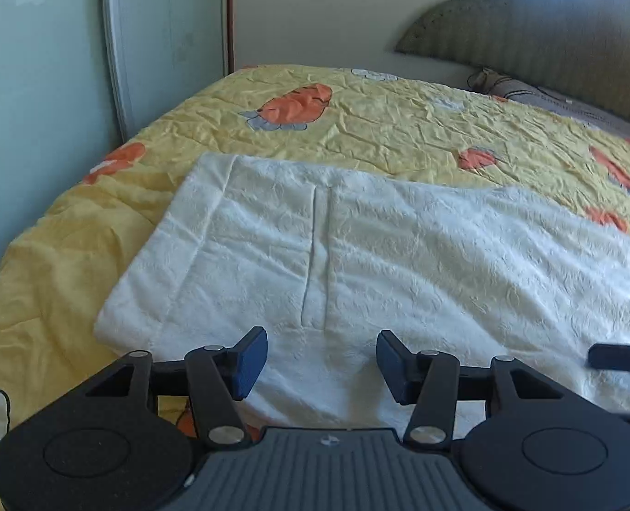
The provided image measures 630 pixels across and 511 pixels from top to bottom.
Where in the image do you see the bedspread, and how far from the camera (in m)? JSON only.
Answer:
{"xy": [379, 126], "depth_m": 0.424}

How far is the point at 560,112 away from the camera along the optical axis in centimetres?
82.7

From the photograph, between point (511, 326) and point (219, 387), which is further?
point (511, 326)

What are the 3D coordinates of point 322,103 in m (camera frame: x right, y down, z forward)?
(0.010, -0.225, 0.475)

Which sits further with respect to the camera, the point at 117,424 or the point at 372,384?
the point at 372,384

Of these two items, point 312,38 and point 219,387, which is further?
point 312,38

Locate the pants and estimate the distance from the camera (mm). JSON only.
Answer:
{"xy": [379, 259], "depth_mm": 217}

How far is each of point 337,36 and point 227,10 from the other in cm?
49.7

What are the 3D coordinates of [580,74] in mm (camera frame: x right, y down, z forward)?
(1217, -844, 1056)

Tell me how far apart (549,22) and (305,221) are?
158.2cm

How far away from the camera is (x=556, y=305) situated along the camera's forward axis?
19.6cm

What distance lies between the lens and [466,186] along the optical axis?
0.326 meters

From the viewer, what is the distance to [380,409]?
13.8 cm

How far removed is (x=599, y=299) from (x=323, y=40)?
1450mm

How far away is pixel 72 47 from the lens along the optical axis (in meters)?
0.522

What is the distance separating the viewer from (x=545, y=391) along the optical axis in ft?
0.225

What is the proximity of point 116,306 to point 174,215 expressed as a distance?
3.36 inches

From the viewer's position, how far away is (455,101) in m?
0.583

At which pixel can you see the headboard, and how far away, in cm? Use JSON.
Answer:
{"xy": [576, 39], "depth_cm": 95.1}

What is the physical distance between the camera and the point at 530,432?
0.055m
